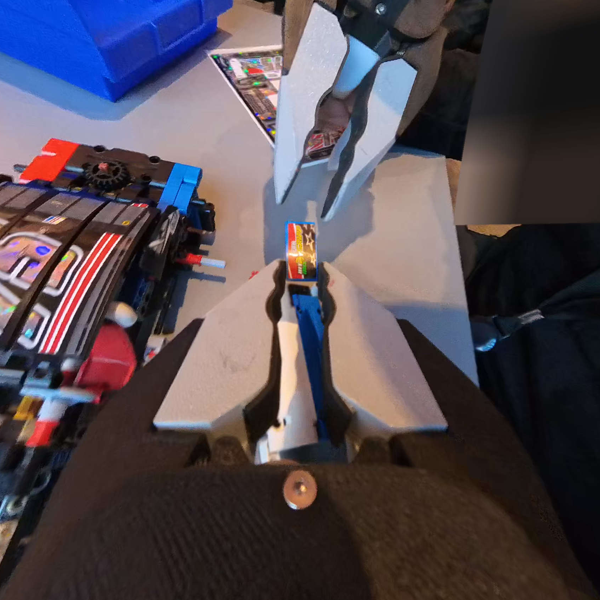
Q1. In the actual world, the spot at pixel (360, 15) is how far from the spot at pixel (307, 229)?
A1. About 12.2 centimetres.

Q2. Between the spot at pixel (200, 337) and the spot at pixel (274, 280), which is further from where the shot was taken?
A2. The spot at pixel (274, 280).

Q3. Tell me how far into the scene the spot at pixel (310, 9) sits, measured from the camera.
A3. About 14.2 centimetres.

